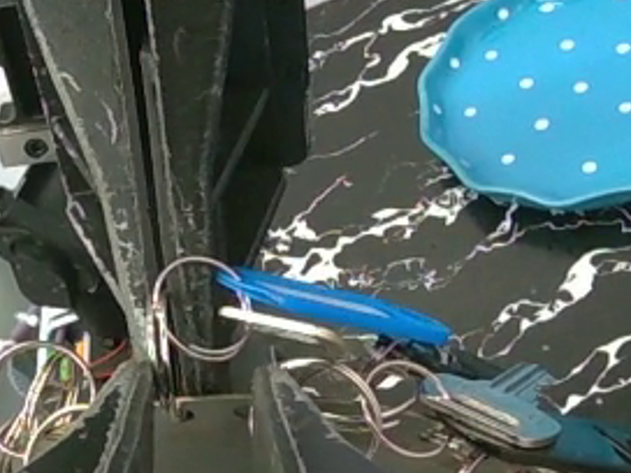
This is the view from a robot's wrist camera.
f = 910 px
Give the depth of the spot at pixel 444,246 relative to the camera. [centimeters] It's roughly 53.5 cm from the lens.
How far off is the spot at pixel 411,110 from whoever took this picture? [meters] Approximately 0.611 m.
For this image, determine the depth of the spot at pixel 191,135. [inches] About 6.4 in.
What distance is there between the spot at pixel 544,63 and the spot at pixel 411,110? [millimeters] About 87 mm.
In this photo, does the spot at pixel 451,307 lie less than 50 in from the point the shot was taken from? yes
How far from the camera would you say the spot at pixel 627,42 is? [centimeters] That's 56.2 cm.
